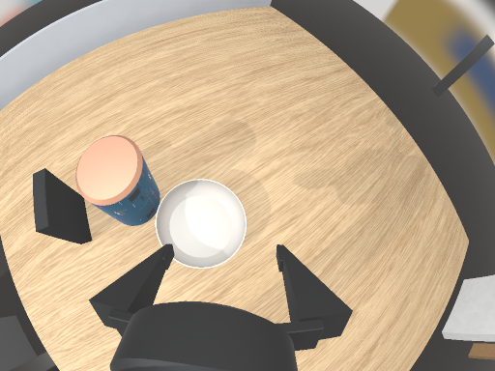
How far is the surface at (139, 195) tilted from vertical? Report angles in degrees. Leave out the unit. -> 0
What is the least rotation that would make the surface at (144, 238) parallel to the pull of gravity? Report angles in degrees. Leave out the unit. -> 90
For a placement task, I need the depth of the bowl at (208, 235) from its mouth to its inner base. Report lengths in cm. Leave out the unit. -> 2.6
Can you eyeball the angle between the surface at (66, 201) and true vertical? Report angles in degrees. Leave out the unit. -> 0
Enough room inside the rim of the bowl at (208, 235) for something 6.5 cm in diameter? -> Yes.
